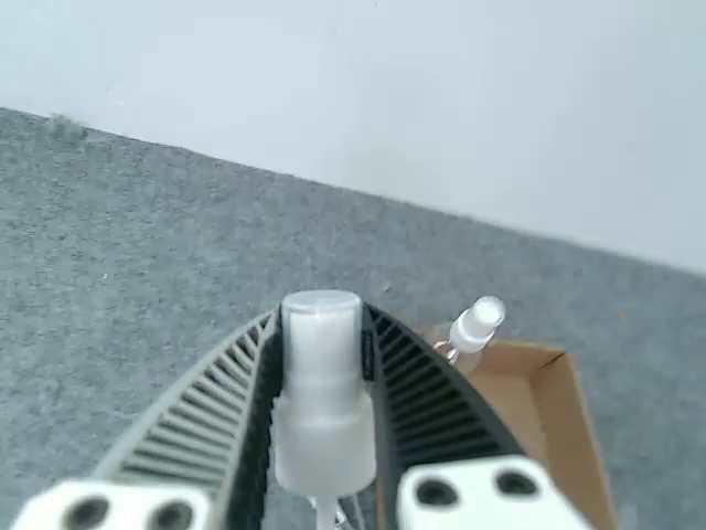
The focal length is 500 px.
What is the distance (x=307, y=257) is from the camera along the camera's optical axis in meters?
0.51

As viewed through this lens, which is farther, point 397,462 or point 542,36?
point 542,36

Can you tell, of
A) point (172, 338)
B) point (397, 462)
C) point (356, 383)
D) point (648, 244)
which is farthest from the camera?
point (648, 244)

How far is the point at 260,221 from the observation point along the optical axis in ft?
1.71

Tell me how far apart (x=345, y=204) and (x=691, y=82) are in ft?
1.13

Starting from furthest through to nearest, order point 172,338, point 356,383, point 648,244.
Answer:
point 648,244 > point 172,338 > point 356,383

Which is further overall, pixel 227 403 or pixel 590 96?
pixel 590 96

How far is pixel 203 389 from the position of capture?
0.334 feet

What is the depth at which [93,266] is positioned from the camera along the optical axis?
0.44m

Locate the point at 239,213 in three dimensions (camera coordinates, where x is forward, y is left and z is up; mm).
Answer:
(521, 118, 58)

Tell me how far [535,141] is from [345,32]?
22.5cm

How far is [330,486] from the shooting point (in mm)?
128

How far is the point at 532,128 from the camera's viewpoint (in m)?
0.51

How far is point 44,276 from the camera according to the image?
0.42 meters

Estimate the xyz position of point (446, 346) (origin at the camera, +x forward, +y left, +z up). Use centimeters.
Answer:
(38.1, -7.2, -5.9)

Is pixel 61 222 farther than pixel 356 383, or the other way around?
pixel 61 222

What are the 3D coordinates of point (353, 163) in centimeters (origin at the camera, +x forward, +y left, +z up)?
(57.9, -0.1, 12.2)

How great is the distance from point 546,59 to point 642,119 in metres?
0.13

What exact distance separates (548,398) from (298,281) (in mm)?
259

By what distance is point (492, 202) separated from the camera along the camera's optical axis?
0.59 metres

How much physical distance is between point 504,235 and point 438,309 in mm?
150

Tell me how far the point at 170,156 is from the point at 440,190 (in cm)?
30.8

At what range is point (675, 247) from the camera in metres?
0.61
